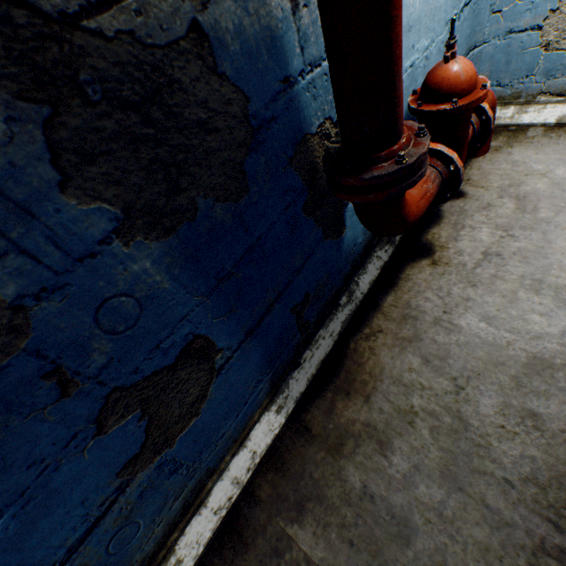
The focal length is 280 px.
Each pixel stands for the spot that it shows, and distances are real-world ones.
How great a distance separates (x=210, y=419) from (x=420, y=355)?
1.09m

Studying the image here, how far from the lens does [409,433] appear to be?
130 cm

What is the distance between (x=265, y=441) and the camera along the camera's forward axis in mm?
1427

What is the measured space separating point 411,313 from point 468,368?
39cm

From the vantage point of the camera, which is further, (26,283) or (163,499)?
(163,499)

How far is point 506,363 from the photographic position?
53.2 inches

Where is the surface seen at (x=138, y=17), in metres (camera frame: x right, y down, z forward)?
(-0.30, -0.55, 0.58)

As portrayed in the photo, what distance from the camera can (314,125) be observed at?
1084 millimetres

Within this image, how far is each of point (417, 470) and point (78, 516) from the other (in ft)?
4.09

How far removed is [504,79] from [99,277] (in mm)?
3149

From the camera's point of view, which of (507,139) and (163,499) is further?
(507,139)

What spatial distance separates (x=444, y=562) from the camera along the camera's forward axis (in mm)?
1031

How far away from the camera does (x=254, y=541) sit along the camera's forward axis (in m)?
1.24

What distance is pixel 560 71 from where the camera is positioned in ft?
6.71

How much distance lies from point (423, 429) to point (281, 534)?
78 cm

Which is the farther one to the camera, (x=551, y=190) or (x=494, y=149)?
(x=494, y=149)

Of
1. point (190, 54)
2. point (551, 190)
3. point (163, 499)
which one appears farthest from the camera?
point (551, 190)

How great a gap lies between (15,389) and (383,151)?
1.22 metres

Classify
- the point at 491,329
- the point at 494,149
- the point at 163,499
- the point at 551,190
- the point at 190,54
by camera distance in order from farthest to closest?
the point at 494,149
the point at 551,190
the point at 491,329
the point at 163,499
the point at 190,54

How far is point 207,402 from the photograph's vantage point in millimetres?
1117

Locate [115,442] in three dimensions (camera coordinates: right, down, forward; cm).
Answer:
(-51, 48, 86)

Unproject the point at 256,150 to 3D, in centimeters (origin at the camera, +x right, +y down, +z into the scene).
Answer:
(-9, -43, 91)

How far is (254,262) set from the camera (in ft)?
3.51
